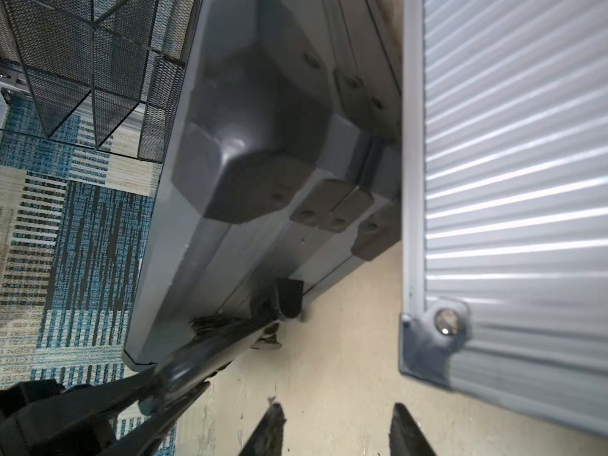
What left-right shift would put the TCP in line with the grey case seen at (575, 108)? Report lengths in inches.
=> right 1.9
